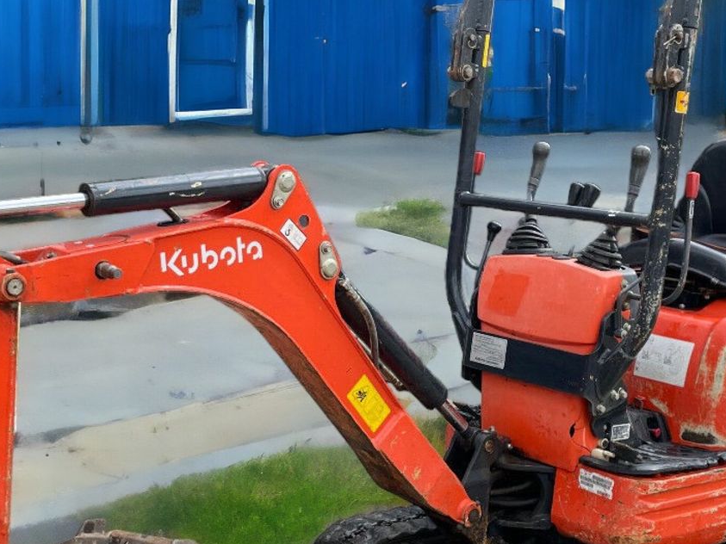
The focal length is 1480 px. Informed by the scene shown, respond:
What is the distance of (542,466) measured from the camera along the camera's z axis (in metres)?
4.93

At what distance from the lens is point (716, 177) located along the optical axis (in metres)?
5.92

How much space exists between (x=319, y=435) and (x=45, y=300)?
13.0 feet

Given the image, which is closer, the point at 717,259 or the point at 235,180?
the point at 235,180

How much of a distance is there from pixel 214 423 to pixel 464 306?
103 inches

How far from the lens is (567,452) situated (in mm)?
4822

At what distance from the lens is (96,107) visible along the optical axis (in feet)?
56.1

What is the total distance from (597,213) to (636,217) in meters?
0.13

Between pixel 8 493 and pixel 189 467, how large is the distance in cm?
306

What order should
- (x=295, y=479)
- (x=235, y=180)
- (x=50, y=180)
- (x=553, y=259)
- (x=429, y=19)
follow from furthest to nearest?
1. (x=429, y=19)
2. (x=50, y=180)
3. (x=295, y=479)
4. (x=553, y=259)
5. (x=235, y=180)

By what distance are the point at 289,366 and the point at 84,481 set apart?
2533 millimetres

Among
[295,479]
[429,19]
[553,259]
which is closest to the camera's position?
[553,259]

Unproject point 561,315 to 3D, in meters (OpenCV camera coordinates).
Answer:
(0.64, 0.14, 4.76)

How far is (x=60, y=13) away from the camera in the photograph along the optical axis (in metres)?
16.6

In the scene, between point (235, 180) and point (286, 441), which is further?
point (286, 441)

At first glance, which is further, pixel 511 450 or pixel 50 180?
pixel 50 180

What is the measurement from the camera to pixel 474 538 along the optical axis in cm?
493

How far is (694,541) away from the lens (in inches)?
196

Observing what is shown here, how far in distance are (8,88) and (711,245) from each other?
12.0m

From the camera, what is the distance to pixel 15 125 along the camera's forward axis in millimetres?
16412

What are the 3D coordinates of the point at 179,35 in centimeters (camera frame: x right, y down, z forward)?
(-220, -283, 1769)

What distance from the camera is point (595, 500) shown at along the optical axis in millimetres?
4790

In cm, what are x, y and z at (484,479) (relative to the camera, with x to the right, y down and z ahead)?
(41, 70, 495)
